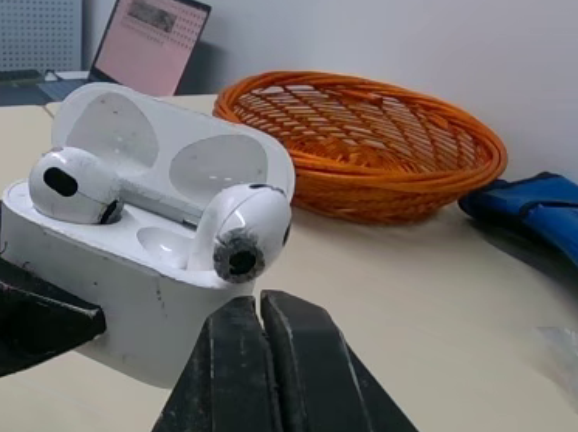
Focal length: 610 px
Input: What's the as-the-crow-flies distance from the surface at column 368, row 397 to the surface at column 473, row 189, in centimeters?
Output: approx. 52.4 cm
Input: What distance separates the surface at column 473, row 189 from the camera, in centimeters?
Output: approx. 56.8 cm
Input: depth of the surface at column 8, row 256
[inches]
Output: approx. 5.2 in
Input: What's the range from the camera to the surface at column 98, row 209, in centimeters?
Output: approx. 13.4 cm
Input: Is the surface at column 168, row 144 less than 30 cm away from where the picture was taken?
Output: yes
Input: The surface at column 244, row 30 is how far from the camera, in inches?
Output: approx. 39.3 in
